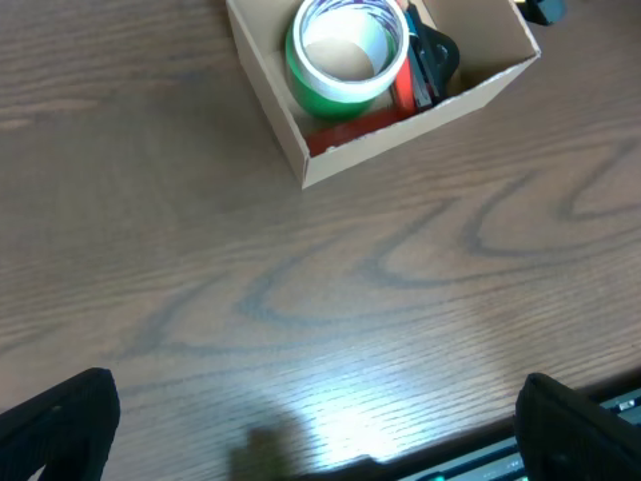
<question>Depth to the point at column 274, row 111, please. [centimetres]</question>
<answer>34.1 centimetres.</answer>
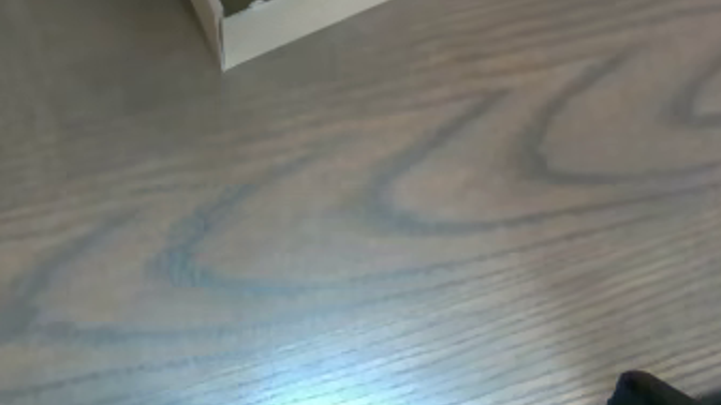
<question>Depth to the point at column 666, row 356, please. [centimetres]</question>
<answer>41.7 centimetres.</answer>
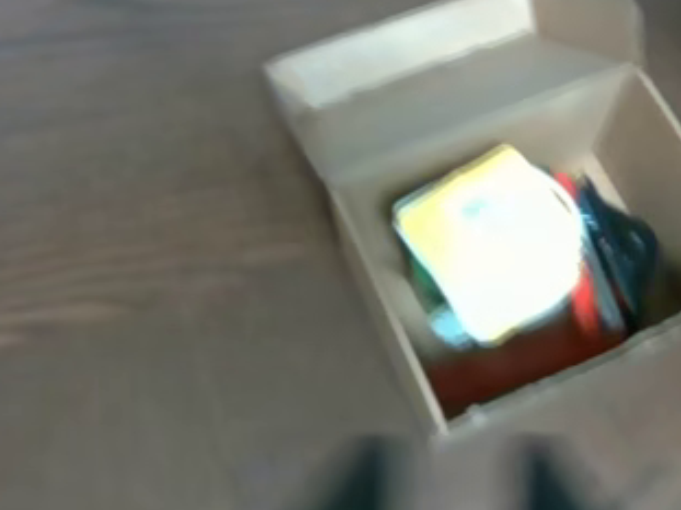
<question>Depth to the point at column 193, row 438, please. [centimetres]</question>
<answer>43.1 centimetres.</answer>
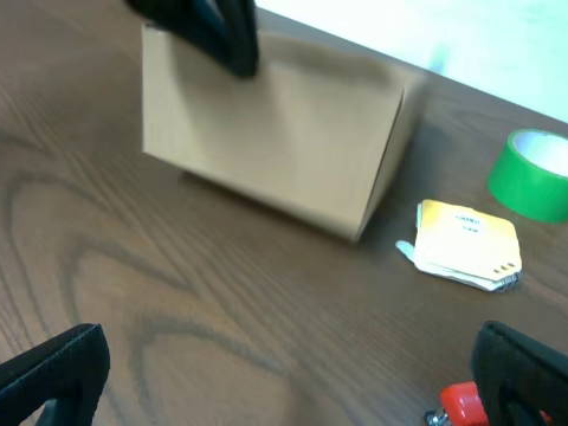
<question>Depth to the point at column 259, row 144, please. [centimetres]</question>
<answer>27.7 centimetres.</answer>
